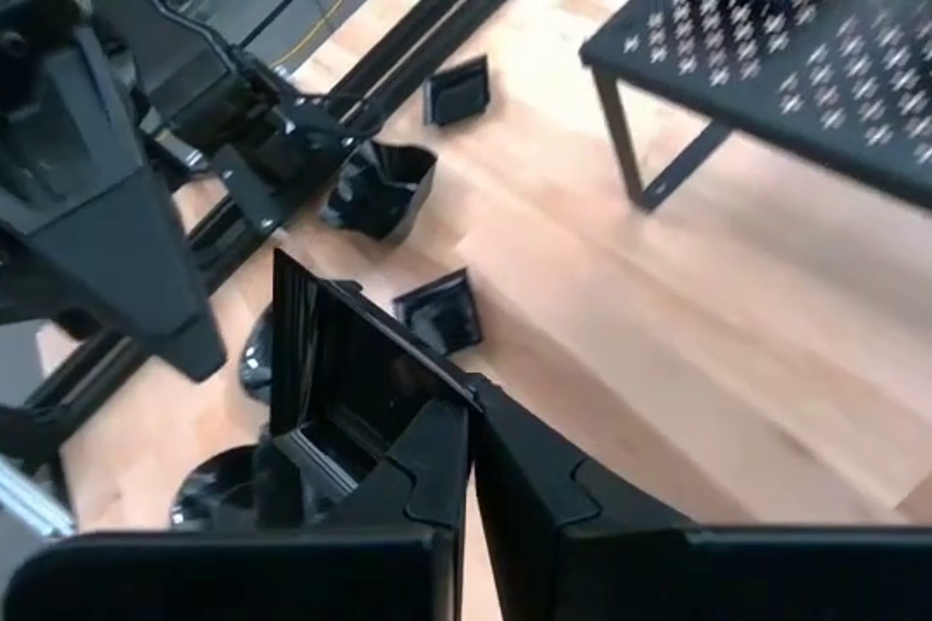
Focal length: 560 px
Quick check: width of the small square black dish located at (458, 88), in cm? about 5.9 cm
